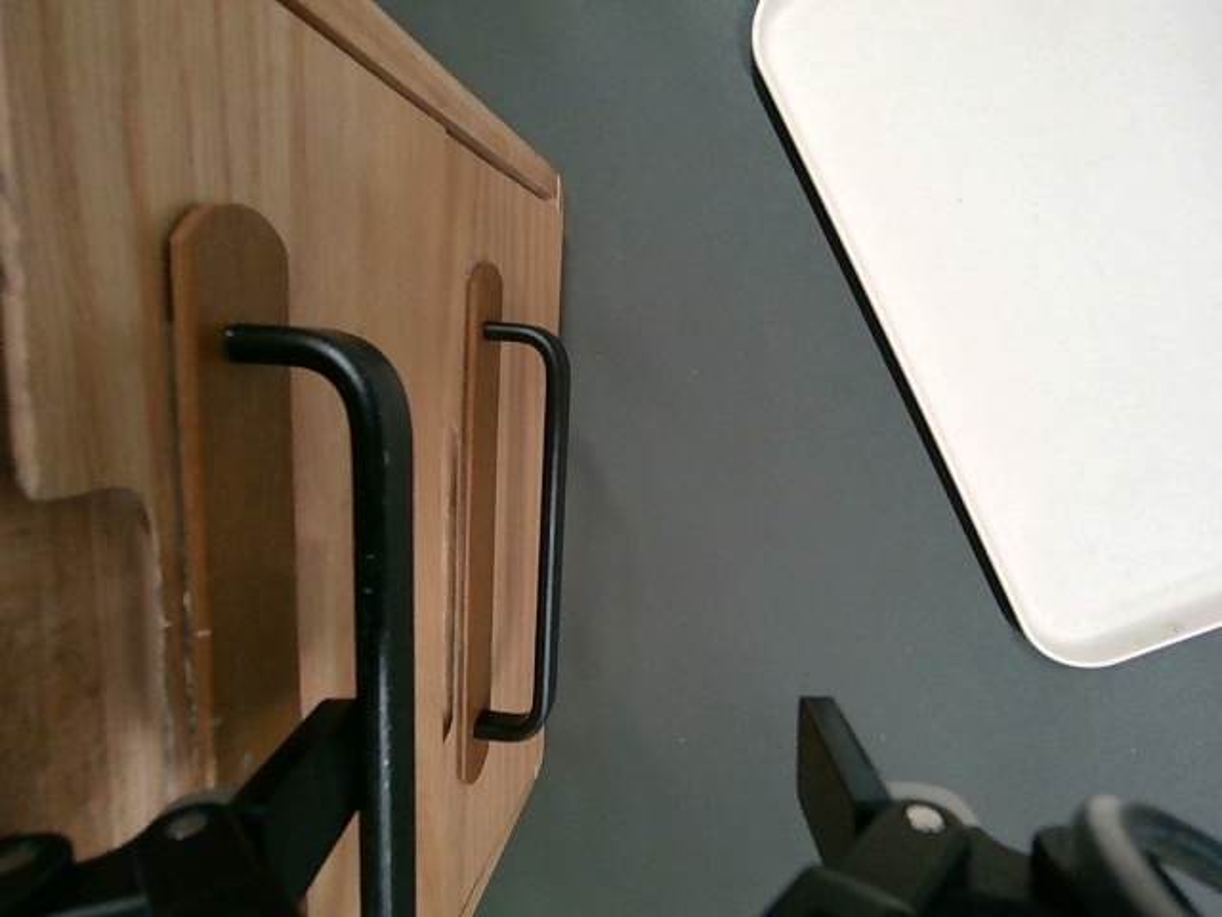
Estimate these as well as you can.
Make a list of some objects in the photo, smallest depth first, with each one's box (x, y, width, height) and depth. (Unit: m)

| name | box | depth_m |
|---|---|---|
| wooden cabinet | [0, 0, 561, 915] | 0.195 |
| white tray | [754, 0, 468, 667] | 0.357 |

